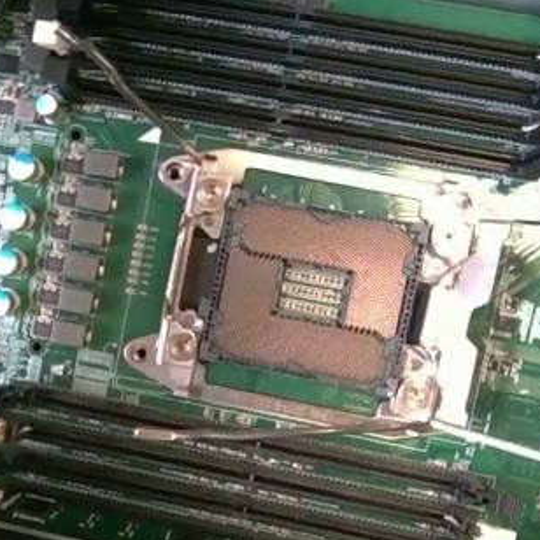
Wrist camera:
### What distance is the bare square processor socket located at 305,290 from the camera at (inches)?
8.2 inches

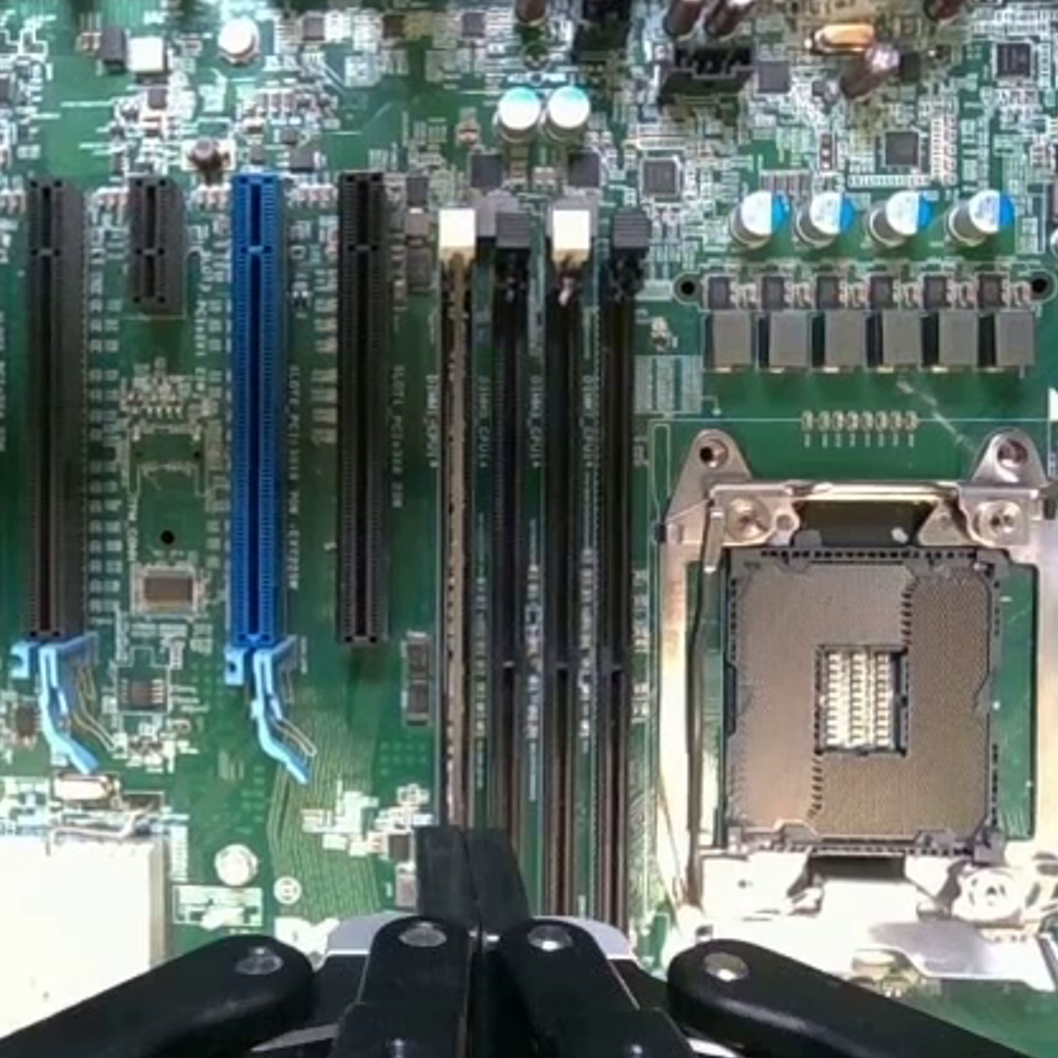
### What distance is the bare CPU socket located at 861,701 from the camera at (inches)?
7.5 inches

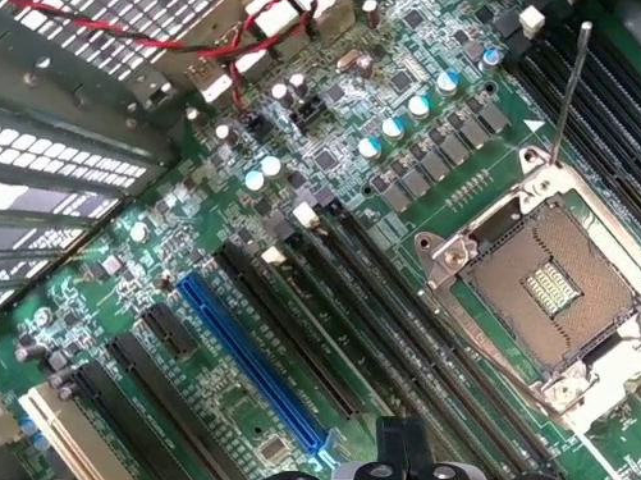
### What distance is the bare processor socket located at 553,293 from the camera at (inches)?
8.2 inches

